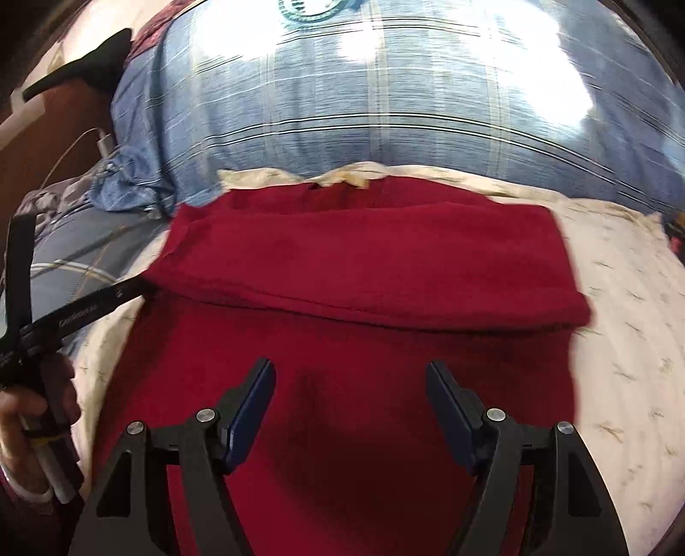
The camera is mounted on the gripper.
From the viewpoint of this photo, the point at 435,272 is 15.9 cm away.
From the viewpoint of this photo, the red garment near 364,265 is 17.4 cm away.
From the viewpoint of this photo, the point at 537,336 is 12.7 cm away.
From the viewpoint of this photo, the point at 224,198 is 30.7 cm away.
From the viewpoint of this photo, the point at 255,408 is 8.5 cm away.
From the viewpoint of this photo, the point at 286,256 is 19.4 cm away.
